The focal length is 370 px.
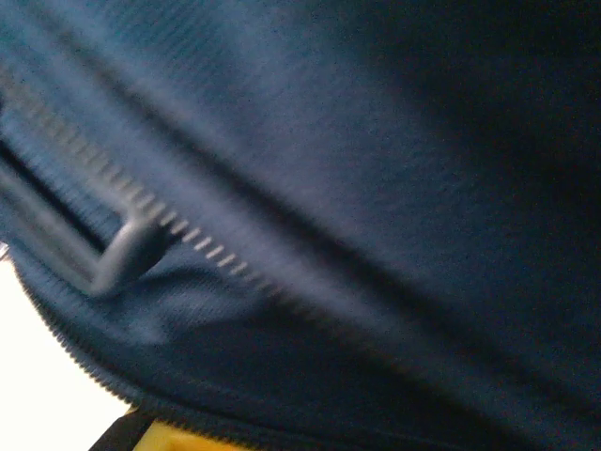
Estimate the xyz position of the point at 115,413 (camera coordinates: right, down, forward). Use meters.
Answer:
(-0.080, 0.079, 0.157)

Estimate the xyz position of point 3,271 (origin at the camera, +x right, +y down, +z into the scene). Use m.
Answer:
(-0.137, 0.019, 0.168)

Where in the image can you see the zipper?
[187,235]

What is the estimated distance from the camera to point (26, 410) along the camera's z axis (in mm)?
170

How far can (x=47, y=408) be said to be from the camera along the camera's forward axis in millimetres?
167

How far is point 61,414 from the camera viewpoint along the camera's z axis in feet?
0.540

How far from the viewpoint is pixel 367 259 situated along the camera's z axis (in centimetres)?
6.5

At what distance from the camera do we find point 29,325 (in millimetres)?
166

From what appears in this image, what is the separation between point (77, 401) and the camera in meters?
0.162

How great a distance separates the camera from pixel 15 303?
16.7 cm

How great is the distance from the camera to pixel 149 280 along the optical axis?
0.248 ft
